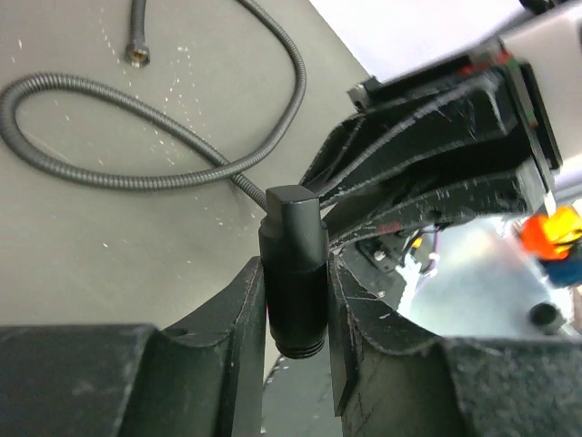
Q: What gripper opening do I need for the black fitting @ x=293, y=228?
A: 2.3 cm.
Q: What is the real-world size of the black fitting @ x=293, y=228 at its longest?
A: 6.8 cm.
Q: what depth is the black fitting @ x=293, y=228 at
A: 12.1 cm.
